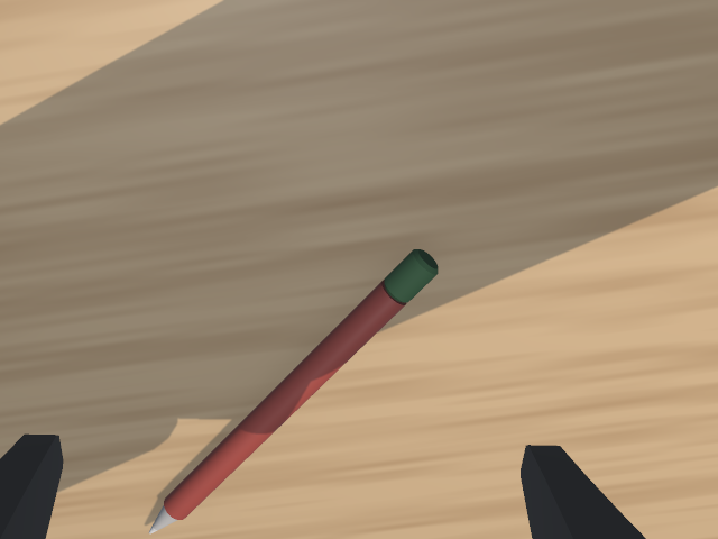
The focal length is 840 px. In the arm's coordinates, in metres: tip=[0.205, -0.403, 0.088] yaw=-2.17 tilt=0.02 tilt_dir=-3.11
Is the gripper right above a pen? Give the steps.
Pen: at (300, 384)
Spot straight below the gripper: (295, 233)
Gap right in the image ≈ 0.002 m
Gap up in the image ≈ -0.041 m
Image right, in the arm's axes = (cos(yaw), sin(yaw)) = (cos(-2.17), sin(-2.17)) = (-0.564, -0.826)
Image up, in the arm's axes = (-sin(yaw), cos(yaw)) = (0.826, -0.564)
Move = gap right * image right + gap up * image up = 0.002 * (-0.564, -0.826) + (-0.041) * (0.826, -0.564) = (-0.035, 0.021) m
New position = tip + move = (0.205, -0.403) + (-0.035, 0.021) = (0.170, -0.382) m
Length of the move = sqrt((-0.035)^2 + 0.021^2) = 0.041 m
Lined up (within 0.02 m)? 0.041 >= 0.02, so no
